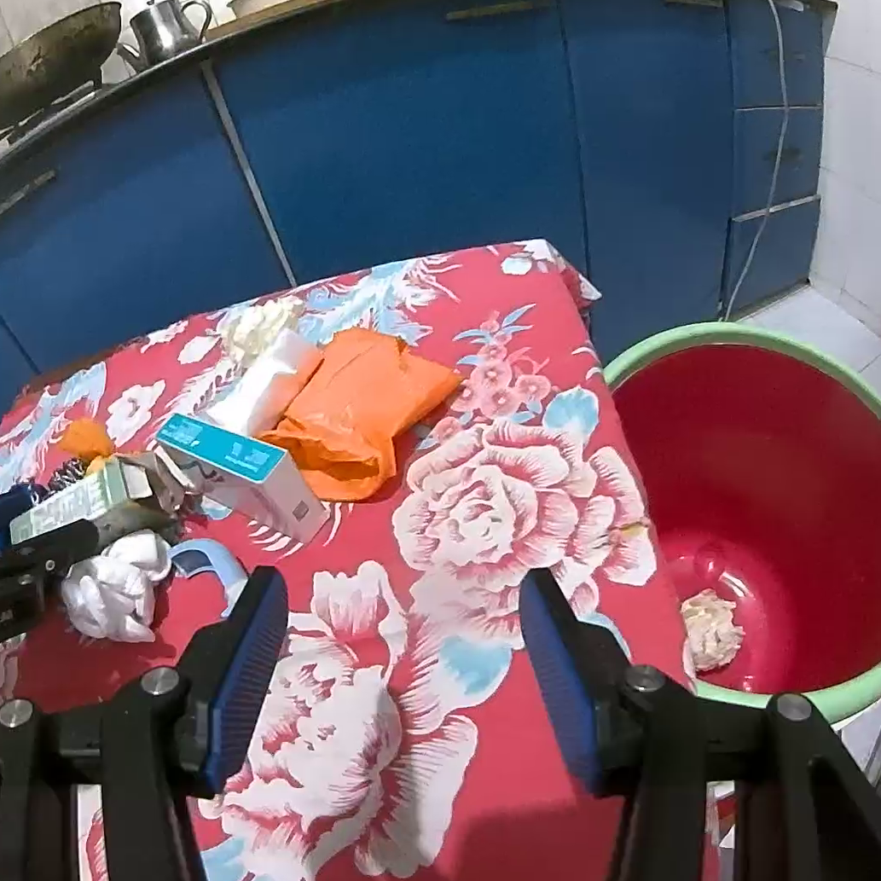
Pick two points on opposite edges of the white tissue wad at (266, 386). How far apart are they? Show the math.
Actual span ≈ 3.2 cm
Opposite edges: (247, 369), (287, 406)
Apparent span = √((287 − 247)² + (406 − 369)²) = 54 px
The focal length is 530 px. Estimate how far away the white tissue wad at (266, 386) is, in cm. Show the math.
Distance = focal length × actual span / apparent span = 530 × 3.2 / 54 = 31.4 cm
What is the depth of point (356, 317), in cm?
37.0
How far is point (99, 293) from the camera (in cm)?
57.5
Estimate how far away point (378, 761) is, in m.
0.167
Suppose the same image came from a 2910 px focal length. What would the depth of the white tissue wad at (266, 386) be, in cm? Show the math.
Distance = focal length × actual span / apparent span = 2910 × 3.2 / 54 = 172.4 cm
